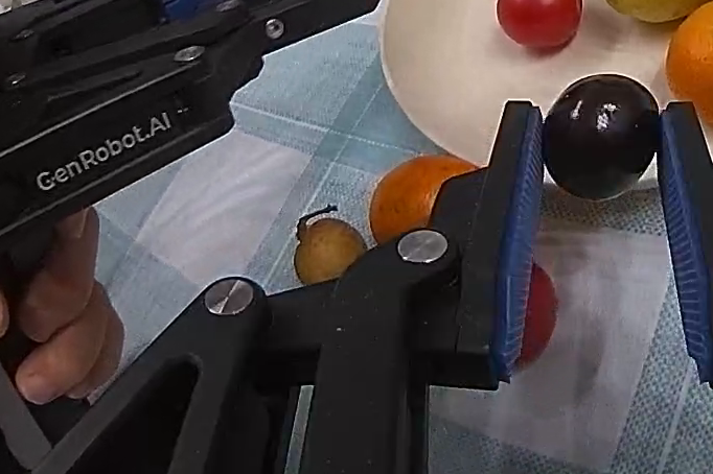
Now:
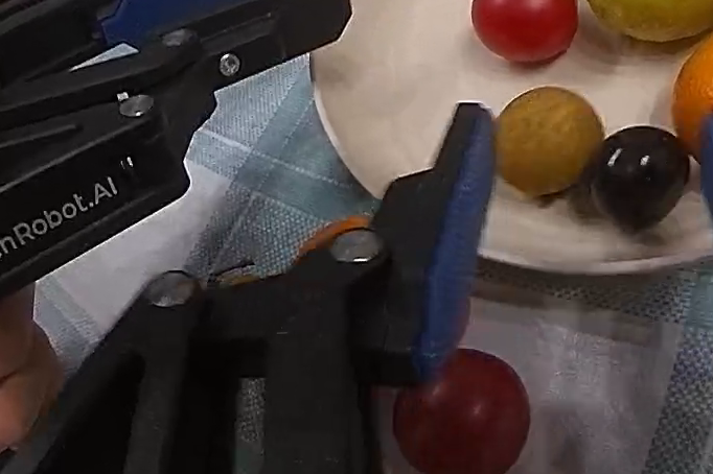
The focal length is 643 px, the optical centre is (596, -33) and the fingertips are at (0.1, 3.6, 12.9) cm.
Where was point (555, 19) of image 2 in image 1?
[562, 11]
